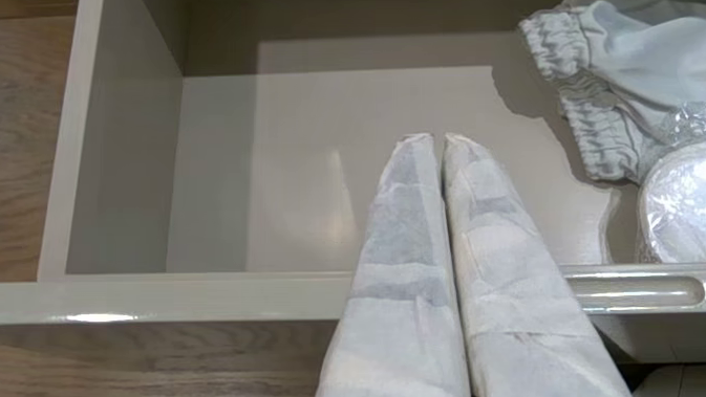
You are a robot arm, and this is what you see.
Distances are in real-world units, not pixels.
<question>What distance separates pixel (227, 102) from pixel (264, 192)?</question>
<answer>8.7 centimeters.</answer>
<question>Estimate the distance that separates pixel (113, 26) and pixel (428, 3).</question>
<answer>26.6 centimeters.</answer>
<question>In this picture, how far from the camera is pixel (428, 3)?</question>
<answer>58.2 centimeters.</answer>
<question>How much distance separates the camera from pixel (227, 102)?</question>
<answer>56.8 centimeters.</answer>
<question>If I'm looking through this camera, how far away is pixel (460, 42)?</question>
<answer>57.0 centimeters.</answer>
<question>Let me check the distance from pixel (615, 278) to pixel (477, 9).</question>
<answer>34.3 centimeters.</answer>
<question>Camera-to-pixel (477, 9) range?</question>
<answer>57.7 centimeters.</answer>
